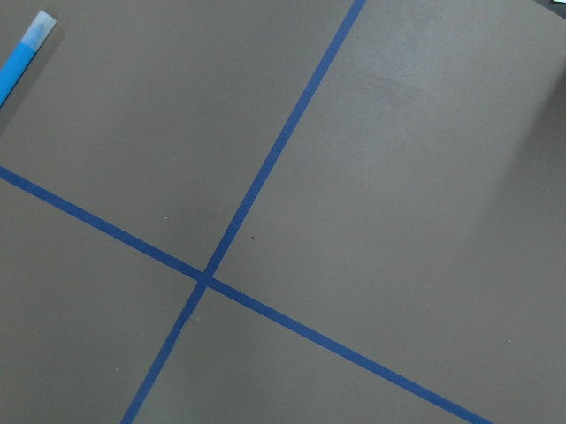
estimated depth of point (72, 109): 386 mm
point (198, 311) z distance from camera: 393 mm
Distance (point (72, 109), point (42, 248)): 134 mm
